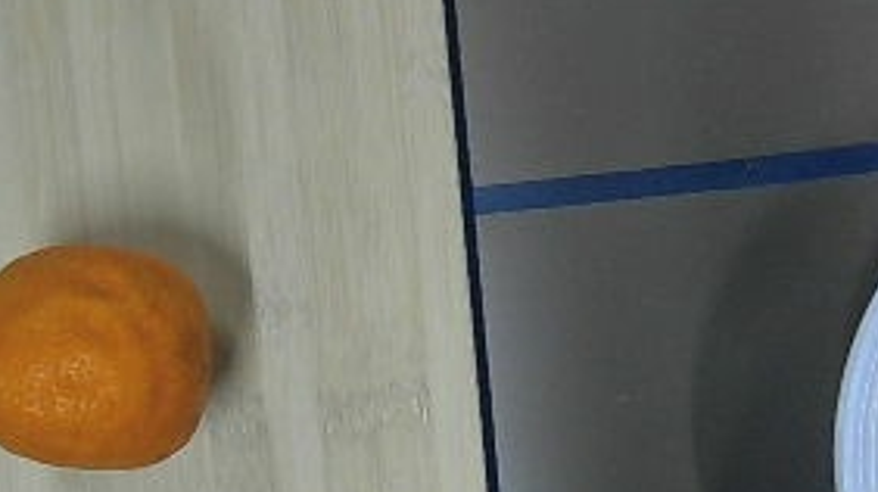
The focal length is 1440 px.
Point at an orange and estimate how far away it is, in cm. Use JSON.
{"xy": [91, 334], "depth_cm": 43.5}
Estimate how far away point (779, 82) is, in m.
0.49
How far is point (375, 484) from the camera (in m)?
0.50
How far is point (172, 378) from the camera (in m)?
0.45
